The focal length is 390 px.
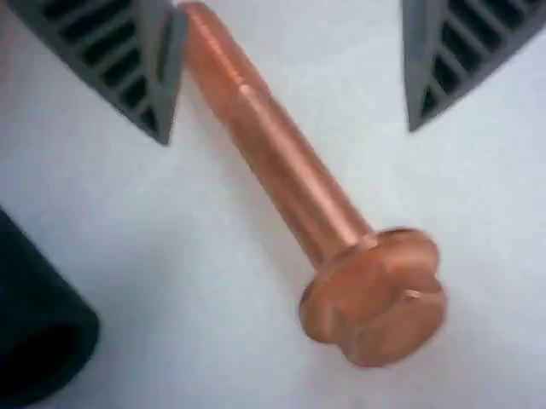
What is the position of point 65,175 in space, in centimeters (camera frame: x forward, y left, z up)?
(15.3, 7.8, 1.0)

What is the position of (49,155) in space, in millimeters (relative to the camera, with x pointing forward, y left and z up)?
(150, 82, 17)

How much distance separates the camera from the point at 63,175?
0.153 m

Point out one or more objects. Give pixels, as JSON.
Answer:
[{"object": "copper bolt", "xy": [290, 179]}, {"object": "black sleeve", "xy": [33, 333]}]

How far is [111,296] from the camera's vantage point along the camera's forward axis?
0.587 feet

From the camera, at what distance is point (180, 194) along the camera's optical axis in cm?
15.1

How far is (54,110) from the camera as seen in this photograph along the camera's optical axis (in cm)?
14.3

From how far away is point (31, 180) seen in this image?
6.14 inches

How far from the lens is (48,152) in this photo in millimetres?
150

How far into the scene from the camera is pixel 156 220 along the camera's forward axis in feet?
0.516

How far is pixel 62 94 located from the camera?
0.140 metres
